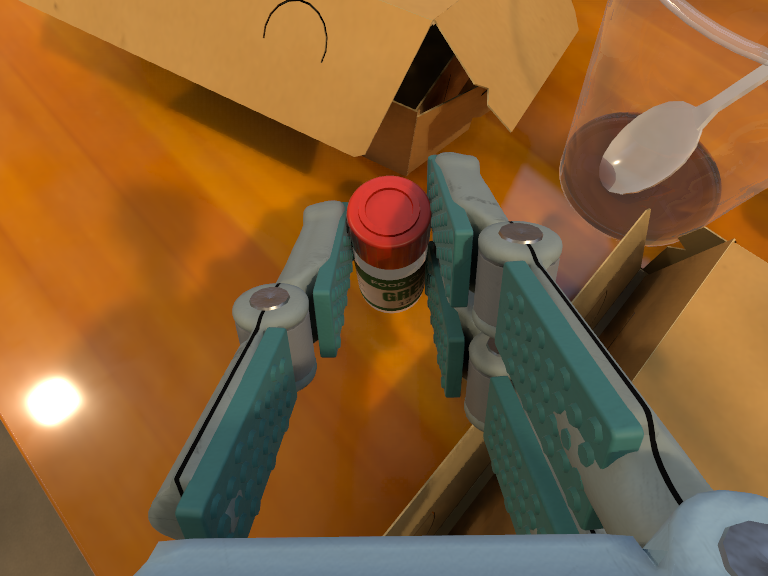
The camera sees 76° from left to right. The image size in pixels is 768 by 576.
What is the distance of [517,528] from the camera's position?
0.285 feet

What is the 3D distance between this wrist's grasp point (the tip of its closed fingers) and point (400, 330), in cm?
6.1

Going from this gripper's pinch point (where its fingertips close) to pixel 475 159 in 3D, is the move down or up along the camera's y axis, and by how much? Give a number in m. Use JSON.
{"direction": "up", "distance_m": 0.025}

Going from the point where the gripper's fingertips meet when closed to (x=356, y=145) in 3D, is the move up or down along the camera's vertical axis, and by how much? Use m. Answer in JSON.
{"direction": "up", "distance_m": 0.036}

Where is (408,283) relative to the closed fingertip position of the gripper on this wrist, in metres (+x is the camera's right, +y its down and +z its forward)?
(0.006, 0.007, 0.018)

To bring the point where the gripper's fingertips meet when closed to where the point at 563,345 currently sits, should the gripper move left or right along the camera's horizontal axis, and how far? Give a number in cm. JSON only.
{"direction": "right", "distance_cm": 2.2}

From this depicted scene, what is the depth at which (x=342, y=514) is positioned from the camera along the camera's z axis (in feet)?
0.53

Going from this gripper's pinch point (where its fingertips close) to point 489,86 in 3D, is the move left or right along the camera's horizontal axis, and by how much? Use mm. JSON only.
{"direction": "right", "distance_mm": 29}

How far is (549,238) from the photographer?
87 millimetres

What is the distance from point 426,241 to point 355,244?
0.063ft

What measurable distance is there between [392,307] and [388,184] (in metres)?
0.05

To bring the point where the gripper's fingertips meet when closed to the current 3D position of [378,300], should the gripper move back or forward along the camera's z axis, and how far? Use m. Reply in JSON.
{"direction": "forward", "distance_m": 0.029}

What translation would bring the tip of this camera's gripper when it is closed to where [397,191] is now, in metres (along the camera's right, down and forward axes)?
(0.002, -0.018, 0.001)

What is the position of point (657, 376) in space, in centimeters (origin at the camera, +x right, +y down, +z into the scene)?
(7.1, 2.3, 12.7)

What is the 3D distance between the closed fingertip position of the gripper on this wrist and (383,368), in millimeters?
63

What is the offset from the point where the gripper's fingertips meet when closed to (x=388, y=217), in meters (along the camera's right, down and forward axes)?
(0.000, -0.010, -0.002)

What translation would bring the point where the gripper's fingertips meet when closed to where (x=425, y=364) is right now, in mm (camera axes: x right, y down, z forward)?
(14, 36, 51)

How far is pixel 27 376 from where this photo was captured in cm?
18.3

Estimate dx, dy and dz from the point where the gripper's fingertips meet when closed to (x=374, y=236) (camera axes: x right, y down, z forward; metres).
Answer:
(-0.004, -0.005, -0.004)

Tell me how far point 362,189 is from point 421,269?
0.101 ft
